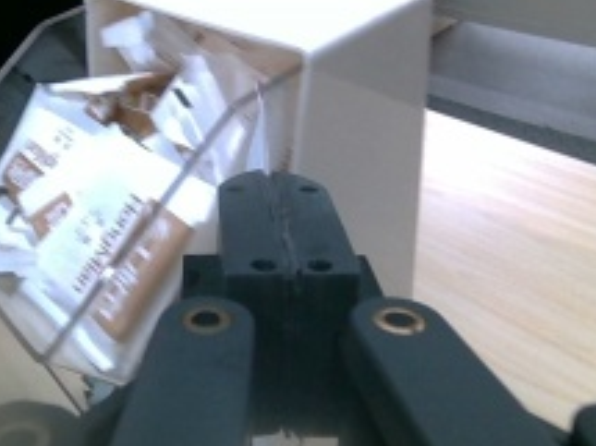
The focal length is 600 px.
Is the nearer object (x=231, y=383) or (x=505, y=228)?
(x=231, y=383)

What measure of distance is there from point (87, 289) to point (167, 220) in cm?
3.8

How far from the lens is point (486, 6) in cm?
173.8

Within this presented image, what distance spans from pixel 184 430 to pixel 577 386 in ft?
1.245

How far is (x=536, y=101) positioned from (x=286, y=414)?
1.991m

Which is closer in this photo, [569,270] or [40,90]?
[40,90]

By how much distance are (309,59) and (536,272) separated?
32.9 centimetres

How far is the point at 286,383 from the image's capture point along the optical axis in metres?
0.086

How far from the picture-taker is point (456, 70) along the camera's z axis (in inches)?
81.90

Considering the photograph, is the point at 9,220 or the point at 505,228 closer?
the point at 9,220

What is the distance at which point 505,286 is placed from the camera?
44.7 centimetres

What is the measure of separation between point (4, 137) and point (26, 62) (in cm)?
3.5

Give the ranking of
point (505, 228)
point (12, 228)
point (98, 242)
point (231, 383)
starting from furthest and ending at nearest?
point (505, 228) → point (12, 228) → point (98, 242) → point (231, 383)

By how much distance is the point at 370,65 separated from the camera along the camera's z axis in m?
0.203

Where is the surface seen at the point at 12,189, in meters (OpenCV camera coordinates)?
(-0.122, -0.014, 0.244)

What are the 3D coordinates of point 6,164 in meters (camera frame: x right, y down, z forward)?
(-0.128, -0.025, 0.251)

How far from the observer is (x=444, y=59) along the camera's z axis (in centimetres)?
209.8

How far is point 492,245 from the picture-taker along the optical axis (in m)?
0.480

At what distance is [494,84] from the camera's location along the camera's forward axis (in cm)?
198.8

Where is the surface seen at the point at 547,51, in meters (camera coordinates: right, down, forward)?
(0.711, -0.499, 1.817)

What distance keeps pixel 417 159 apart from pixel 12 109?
0.576ft

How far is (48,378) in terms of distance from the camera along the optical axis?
1.317 ft

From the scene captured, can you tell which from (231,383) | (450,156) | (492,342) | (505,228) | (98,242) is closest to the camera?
(231,383)
